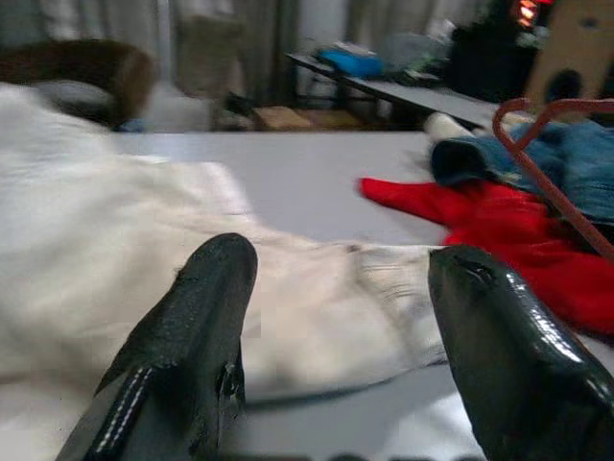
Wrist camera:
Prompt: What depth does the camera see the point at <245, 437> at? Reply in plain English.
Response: Somewhere near 7.6 inches.

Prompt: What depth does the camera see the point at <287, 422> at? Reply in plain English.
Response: Somewhere near 8.0 inches.

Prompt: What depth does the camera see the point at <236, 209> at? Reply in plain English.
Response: Somewhere near 15.3 inches.

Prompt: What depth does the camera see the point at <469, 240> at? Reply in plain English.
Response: Somewhere near 15.1 inches.

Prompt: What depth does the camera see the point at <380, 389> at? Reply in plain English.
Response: Somewhere near 9.0 inches.

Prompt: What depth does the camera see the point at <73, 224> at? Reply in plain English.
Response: Somewhere near 7.1 inches.

